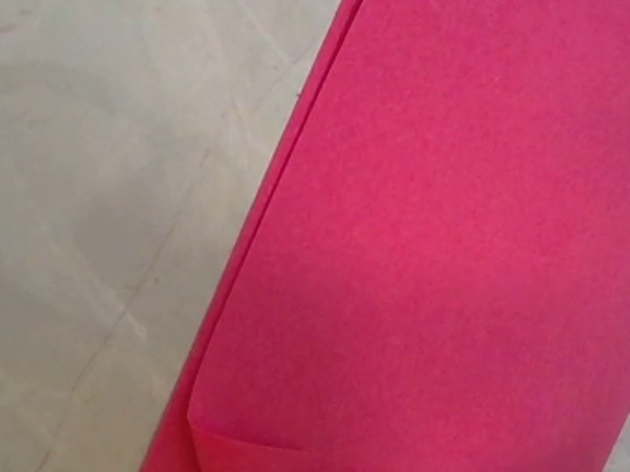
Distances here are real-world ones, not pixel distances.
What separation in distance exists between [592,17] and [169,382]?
0.075m

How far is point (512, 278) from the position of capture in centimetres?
10.5

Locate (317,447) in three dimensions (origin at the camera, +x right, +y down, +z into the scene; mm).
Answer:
(0, 26, 88)

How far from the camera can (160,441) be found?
73 mm

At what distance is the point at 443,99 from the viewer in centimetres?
8.8

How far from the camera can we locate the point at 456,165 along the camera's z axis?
9.2cm

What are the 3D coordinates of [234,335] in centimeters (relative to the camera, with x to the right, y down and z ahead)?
(-0.9, 1.1, 7.6)

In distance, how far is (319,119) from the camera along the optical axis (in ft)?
0.254

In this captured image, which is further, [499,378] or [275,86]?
[499,378]

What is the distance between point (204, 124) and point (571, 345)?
3.05 inches

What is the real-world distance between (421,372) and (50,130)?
2.28 inches

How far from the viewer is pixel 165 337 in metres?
0.071

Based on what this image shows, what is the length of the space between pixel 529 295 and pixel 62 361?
7.0 centimetres

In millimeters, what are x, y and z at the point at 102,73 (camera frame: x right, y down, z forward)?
(-18, -14, 62)

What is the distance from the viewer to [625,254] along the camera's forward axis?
123 millimetres

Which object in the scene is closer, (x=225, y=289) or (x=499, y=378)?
(x=225, y=289)

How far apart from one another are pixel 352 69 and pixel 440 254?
28 millimetres

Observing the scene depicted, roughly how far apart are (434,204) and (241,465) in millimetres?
39

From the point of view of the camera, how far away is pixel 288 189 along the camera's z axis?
77 millimetres

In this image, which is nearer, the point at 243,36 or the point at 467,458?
the point at 243,36

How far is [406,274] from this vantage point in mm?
91
